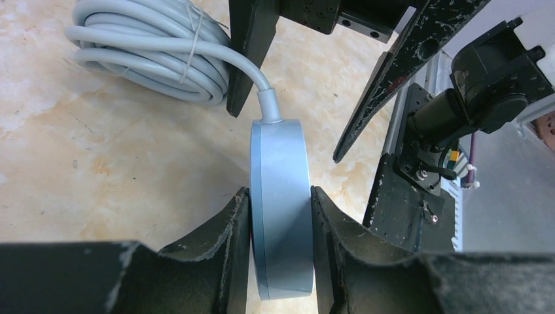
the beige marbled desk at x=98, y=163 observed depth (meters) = 0.191
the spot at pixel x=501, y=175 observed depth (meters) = 0.462
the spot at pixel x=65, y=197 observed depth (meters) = 0.174
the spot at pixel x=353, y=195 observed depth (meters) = 0.290
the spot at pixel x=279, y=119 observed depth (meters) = 0.153
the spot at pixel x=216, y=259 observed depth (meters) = 0.065
